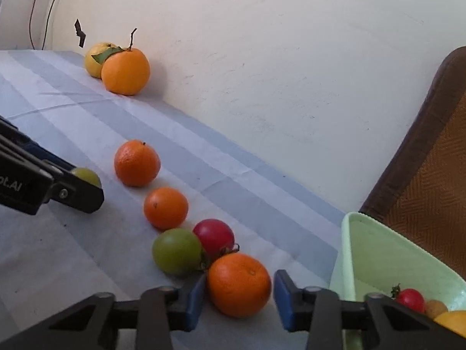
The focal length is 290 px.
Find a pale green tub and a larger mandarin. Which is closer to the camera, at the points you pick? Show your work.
Pale green tub: at (372, 254), depth ≈ 23.3 cm
Larger mandarin: at (136, 162), depth ≈ 21.0 cm
Compare the depths: 21.0 < 23.3
Closer to the camera: larger mandarin
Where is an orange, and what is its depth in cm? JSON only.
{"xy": [238, 283], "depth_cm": 14.8}
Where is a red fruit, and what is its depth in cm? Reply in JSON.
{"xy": [213, 236], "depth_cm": 18.1}
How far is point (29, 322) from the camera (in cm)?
10.4
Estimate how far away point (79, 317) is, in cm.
7.2
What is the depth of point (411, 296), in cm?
20.1
